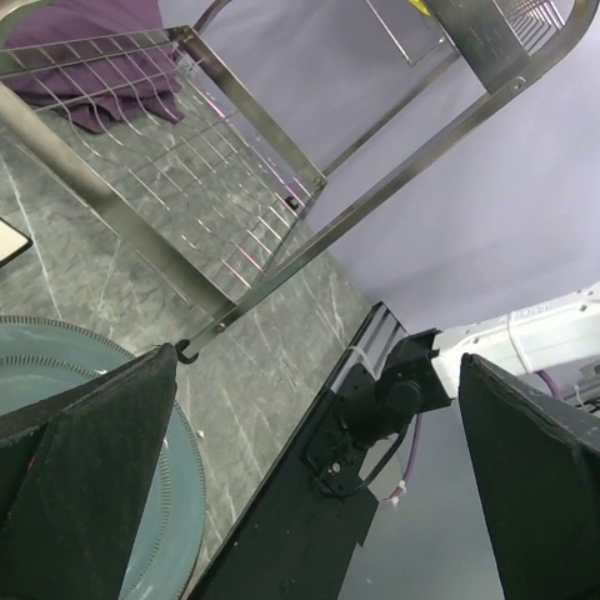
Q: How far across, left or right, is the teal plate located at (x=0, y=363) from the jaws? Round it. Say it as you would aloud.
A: Twenty-one centimetres to the left
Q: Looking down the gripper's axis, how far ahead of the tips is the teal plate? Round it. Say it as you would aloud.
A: Eight centimetres
